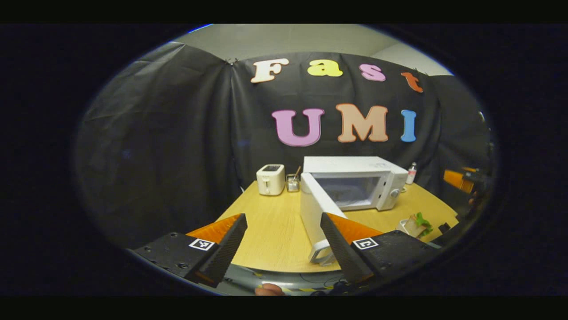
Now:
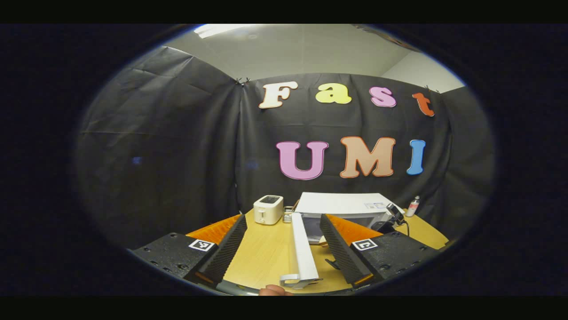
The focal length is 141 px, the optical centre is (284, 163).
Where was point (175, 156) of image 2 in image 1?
[172, 134]
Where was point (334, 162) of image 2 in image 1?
[331, 127]
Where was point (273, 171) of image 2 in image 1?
[271, 141]
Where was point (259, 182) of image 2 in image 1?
[257, 152]
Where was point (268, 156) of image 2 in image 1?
[264, 127]
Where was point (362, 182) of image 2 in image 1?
[360, 146]
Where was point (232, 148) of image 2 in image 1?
[227, 123]
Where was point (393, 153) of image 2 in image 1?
[387, 120]
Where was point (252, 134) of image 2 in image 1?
[246, 107]
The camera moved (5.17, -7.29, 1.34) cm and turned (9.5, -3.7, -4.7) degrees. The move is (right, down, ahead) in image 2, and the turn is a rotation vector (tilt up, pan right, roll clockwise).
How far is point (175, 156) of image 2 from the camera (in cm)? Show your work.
Match in image 1: (172, 134)
Lens distortion: too large to triangulate
Estimated depth: about 56.7 cm
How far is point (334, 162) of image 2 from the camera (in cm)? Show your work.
Match in image 1: (331, 127)
Lens distortion: too large to triangulate
Estimated depth: about 79.5 cm
